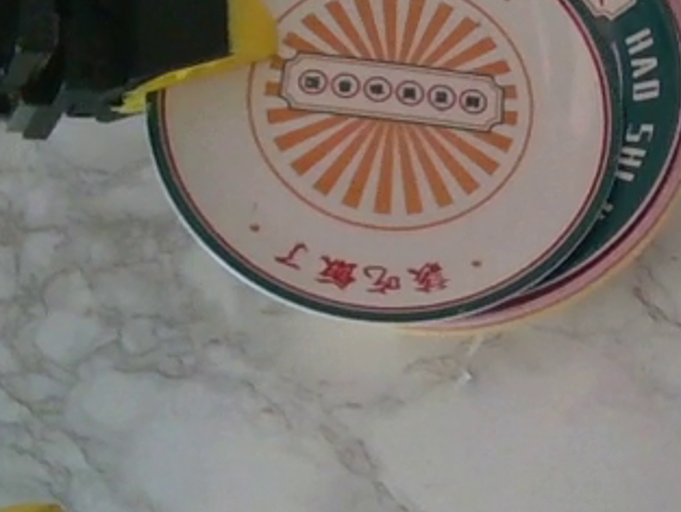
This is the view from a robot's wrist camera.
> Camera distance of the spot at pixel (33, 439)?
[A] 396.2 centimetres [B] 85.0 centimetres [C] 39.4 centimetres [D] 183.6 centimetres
[C]
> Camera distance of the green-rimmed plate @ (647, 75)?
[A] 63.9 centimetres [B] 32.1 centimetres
[B]
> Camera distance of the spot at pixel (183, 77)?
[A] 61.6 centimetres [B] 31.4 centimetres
[B]
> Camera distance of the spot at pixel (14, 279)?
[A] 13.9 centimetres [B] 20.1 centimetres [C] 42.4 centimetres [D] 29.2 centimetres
[C]
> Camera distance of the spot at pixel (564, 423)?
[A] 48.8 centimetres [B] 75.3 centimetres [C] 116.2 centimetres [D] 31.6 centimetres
[D]
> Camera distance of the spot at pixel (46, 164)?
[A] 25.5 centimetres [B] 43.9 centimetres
[B]
